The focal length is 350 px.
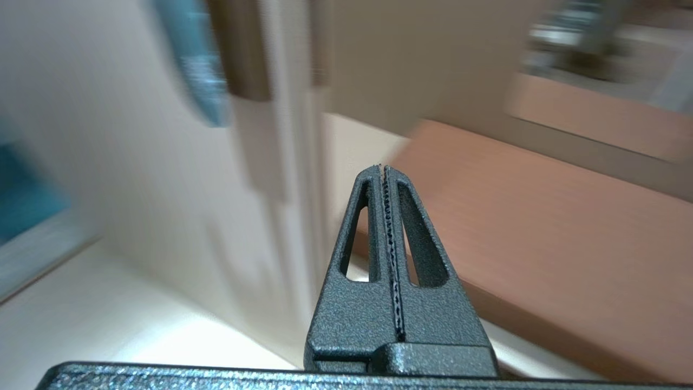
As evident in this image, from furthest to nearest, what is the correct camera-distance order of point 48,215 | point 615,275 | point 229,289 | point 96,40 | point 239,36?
point 48,215
point 229,289
point 615,275
point 96,40
point 239,36

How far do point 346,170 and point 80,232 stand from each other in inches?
42.30

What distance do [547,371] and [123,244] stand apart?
1179 millimetres

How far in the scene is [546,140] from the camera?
83.2cm

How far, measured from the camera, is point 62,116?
2.273ft

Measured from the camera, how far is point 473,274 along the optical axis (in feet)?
1.99

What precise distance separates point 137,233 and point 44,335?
0.47 metres

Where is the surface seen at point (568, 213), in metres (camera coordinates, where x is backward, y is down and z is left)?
(-0.706, 0.034, -0.449)

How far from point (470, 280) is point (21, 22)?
0.83 metres

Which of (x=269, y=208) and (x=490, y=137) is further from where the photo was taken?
(x=490, y=137)

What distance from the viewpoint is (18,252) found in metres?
1.24

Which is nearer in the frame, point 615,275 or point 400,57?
point 615,275

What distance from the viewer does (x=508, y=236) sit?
2.172 feet

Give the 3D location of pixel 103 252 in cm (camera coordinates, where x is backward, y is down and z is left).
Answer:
(-124.5, 20.0, 88.1)

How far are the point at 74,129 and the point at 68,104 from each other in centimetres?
7.4

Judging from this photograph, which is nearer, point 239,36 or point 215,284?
point 239,36

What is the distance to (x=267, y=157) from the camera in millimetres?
444

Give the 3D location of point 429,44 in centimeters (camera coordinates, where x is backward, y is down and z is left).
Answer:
(-84.3, -36.9, -19.7)

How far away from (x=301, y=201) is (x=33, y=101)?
669mm

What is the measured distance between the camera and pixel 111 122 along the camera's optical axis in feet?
1.97

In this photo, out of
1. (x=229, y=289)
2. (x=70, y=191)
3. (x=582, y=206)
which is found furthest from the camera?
(x=70, y=191)

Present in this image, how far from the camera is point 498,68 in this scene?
790mm

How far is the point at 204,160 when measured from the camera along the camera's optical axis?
52.6 cm
